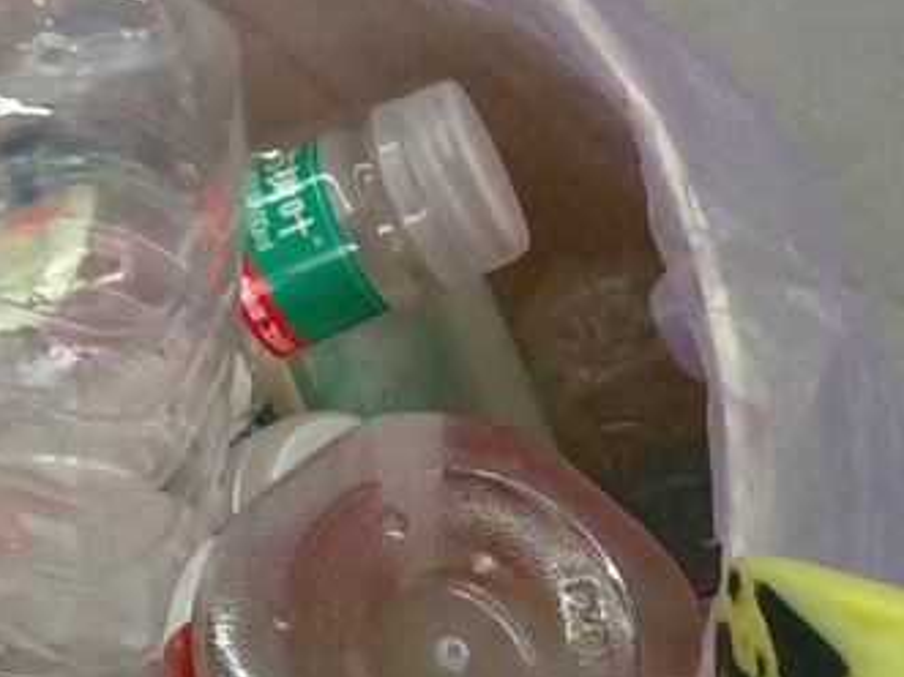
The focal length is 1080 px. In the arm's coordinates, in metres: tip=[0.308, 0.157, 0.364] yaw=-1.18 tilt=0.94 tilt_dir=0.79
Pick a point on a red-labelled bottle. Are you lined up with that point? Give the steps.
Red-labelled bottle: pixel (435, 648)
Where the gripper would land if lowered vertically: (554, 623)
Error right in the picture ≈ -0.015 m
Error up in the picture ≈ -0.002 m
Picture right, in the arm's axes = (cos(yaw), sin(yaw)) = (cos(-1.18), sin(-1.18)) = (0.381, -0.925)
Picture up, in the arm's axes = (-sin(yaw), cos(yaw)) = (0.925, 0.381)
Move = error right × picture right + error up × picture up = -0.015 × (0.381, -0.925) + (-0.002) × (0.925, 0.381) = (-0.008, 0.013) m
New position = tip + move = (0.308, 0.157) + (-0.008, 0.013) = (0.300, 0.170) m
Length of the move = √((-0.008)² + 0.013²) = 0.015 m
Lined up (within 0.02 m)? 0.015 < 0.02, so yes
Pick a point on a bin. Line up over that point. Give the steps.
Bin: pixel (749, 260)
Where the gripper would land if lowered vertically: (554, 623)
Error right in the picture ≈ 0.031 m
Error up in the picture ≈ 0.044 m
Picture right, in the arm's axes = (cos(yaw), sin(yaw)) = (cos(-1.18), sin(-1.18)) = (0.381, -0.925)
Picture up, in the arm's axes = (-sin(yaw), cos(yaw)) = (0.925, 0.381)
Move = error right × picture right + error up × picture up = 0.031 × (0.381, -0.925) + 0.044 × (0.925, 0.381) = (0.053, -0.012) m
New position = tip + move = (0.308, 0.157) + (0.053, -0.012) = (0.361, 0.145) m
Length of the move = √(0.053² + (-0.012)²) = 0.054 m
Lined up before moving (within 0.02 m)? 0.054 ≥ 0.02, so no
